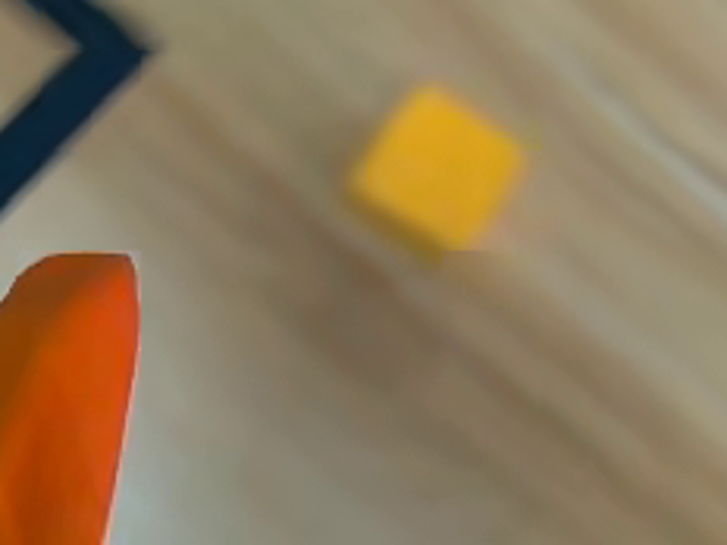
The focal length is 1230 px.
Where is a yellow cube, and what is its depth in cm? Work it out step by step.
Location: (437, 170)
Edges: (397, 232), (479, 113)
Span in pixels = √((479 - 397)² + (232 - 113)²) = 145 px
True span ≈ 4.3 cm
Distance = focal length × true span / span in pixels = 1230 × 4.3 / 145 = 36.5 cm
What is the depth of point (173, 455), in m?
0.374
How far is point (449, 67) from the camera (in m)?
0.407
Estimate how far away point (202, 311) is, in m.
0.381
